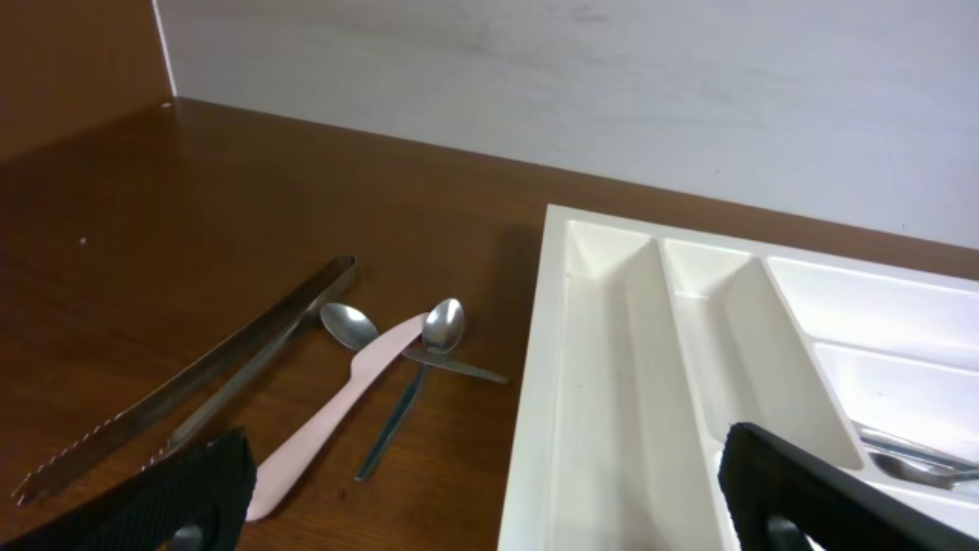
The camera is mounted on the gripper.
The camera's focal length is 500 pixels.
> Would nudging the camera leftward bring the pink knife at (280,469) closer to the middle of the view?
yes
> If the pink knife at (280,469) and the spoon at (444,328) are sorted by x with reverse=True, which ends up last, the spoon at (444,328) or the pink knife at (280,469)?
the pink knife
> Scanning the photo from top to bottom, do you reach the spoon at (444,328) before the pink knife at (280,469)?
yes
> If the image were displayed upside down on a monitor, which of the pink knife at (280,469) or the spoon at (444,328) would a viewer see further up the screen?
the pink knife
